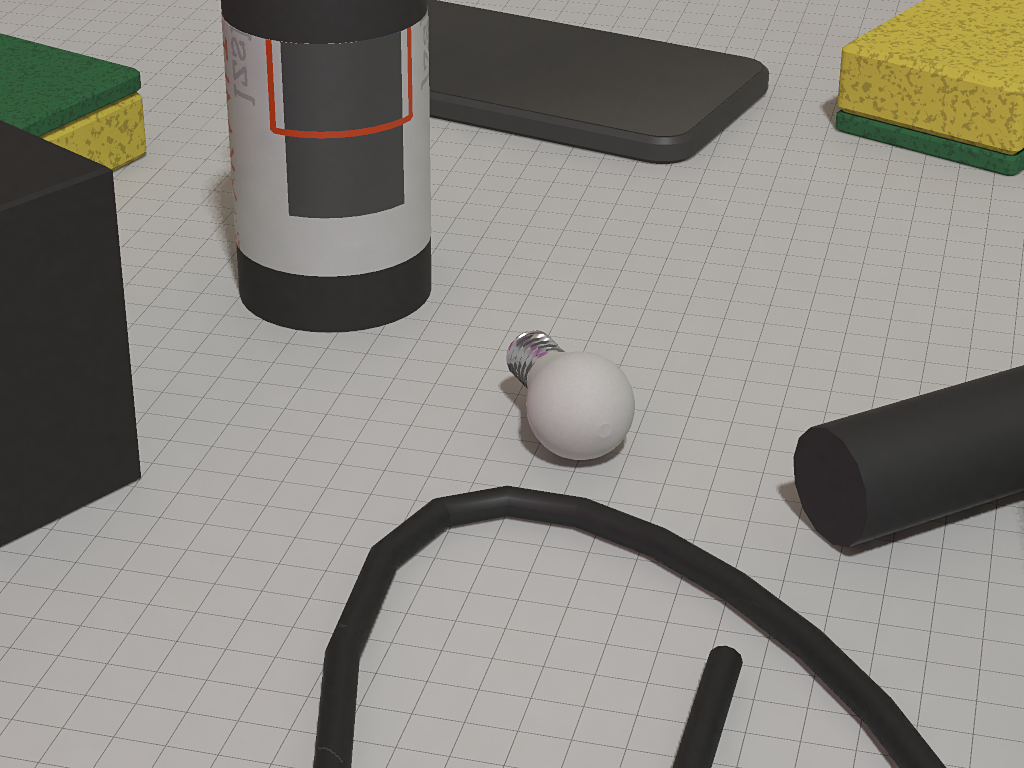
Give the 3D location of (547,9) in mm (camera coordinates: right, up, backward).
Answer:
(12, 125, -712)

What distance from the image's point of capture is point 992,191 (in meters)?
0.584

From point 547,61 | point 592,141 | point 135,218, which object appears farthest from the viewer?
point 547,61

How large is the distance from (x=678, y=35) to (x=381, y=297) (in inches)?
8.68

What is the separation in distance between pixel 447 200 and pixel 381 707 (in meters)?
0.221

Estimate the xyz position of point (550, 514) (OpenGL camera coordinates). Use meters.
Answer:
(0.008, -0.027, -0.434)

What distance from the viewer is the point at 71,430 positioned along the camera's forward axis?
0.431 meters

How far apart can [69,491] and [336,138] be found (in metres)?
0.105

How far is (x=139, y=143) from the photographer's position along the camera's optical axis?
59.6cm

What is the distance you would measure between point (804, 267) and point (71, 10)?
29.2 centimetres

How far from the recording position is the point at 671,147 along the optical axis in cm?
59.5

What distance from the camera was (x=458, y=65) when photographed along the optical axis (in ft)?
2.109

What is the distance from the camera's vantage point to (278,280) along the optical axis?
19.94 inches

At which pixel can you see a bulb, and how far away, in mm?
(571, 396), 445 mm

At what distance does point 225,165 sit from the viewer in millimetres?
597

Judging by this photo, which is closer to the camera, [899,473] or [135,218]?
[899,473]

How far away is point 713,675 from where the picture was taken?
0.383m

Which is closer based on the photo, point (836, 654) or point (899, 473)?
point (836, 654)
